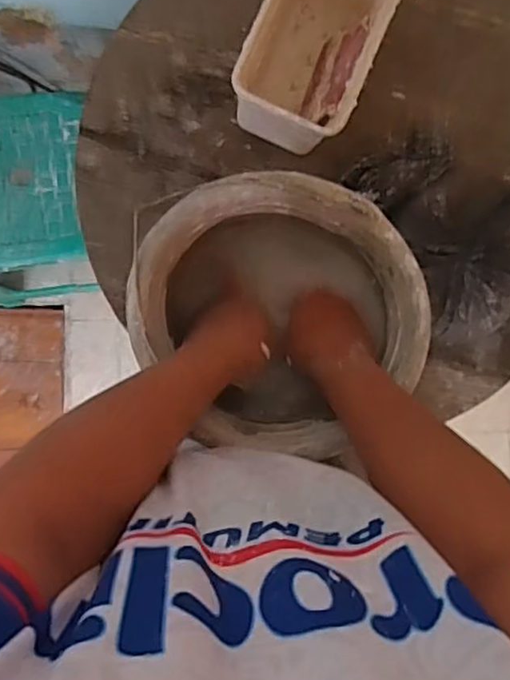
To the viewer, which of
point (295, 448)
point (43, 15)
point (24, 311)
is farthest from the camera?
point (24, 311)

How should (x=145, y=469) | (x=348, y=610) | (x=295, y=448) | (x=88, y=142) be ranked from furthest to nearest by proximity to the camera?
(x=88, y=142)
(x=295, y=448)
(x=145, y=469)
(x=348, y=610)

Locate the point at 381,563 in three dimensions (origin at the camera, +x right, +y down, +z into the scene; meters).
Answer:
(0.064, 0.113, 0.330)

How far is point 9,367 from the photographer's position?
4.555 ft

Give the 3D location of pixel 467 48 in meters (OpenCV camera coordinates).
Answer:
(0.245, -0.337, 0.712)

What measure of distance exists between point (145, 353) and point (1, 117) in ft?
1.893

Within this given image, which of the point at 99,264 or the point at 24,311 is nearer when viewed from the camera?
the point at 99,264

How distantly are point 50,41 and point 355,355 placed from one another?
2.886ft

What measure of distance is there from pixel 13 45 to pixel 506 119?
85.4 centimetres

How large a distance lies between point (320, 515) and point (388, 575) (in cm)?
6.9

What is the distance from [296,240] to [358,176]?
9.8cm

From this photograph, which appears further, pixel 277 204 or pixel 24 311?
pixel 24 311

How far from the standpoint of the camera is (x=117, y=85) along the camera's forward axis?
0.672m

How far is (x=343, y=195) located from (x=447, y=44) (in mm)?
306

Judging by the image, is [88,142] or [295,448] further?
[88,142]

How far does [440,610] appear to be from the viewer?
281 millimetres

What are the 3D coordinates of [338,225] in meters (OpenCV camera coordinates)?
(0.075, -0.103, 0.567)

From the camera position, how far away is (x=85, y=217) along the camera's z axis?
2.200 ft

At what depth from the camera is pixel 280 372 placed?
0.641 meters

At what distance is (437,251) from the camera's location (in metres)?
0.663

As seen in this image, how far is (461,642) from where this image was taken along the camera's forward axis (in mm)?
261

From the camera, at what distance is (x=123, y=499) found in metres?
0.384

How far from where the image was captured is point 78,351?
140.6cm
